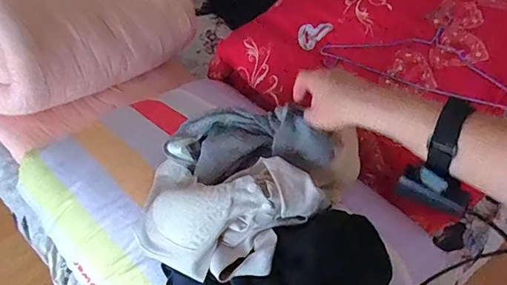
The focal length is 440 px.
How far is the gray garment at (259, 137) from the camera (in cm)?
66.3
